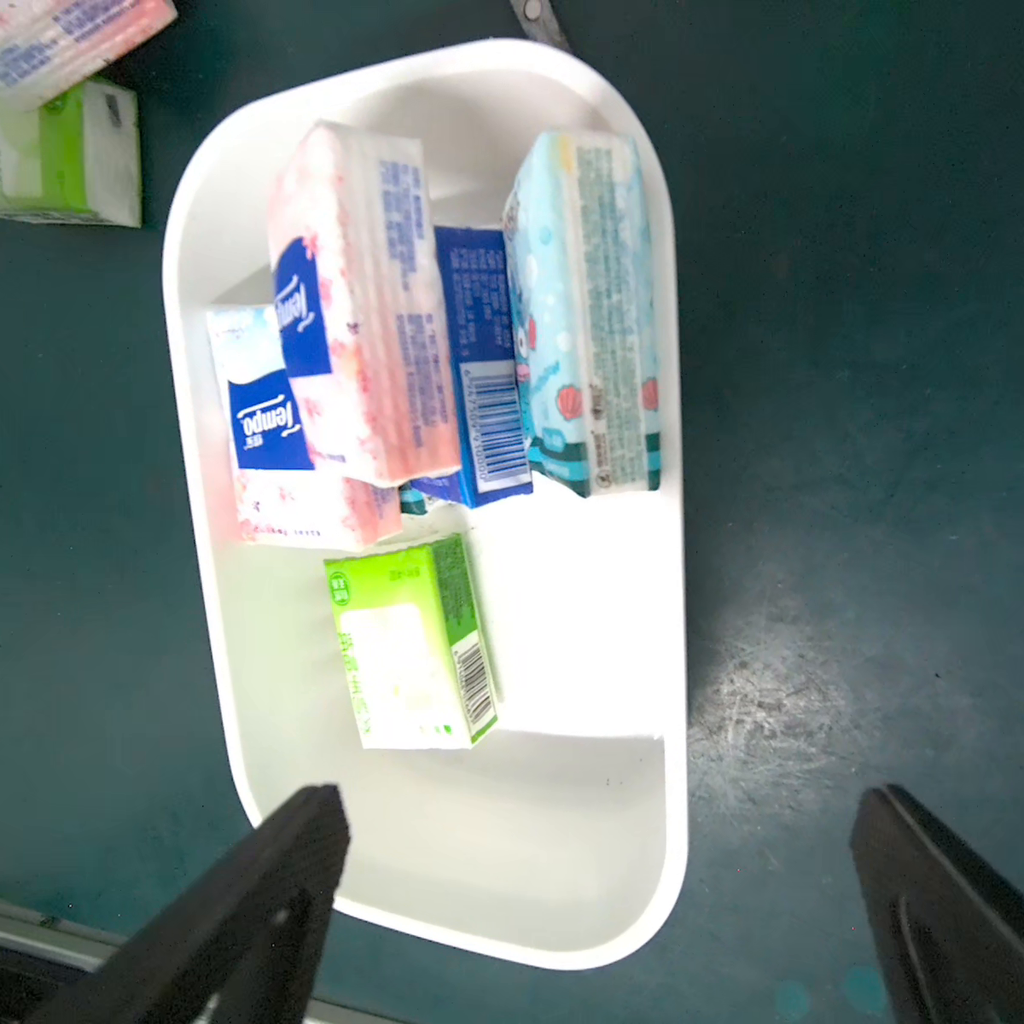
I'm trying to figure out the layout here. Is the light green pack seen at (401,595) on the left or the right of the teal pack seen at (578,211) in the photo?
left

Looking at the teal pack seen at (578,211), would the light green pack seen at (401,595) have to come closer to the camera or go farther from it to end up there?
closer

In the displayed image, does the light green pack seen at (401,595) lie down or up relative to the teal pack seen at (578,211)?
down

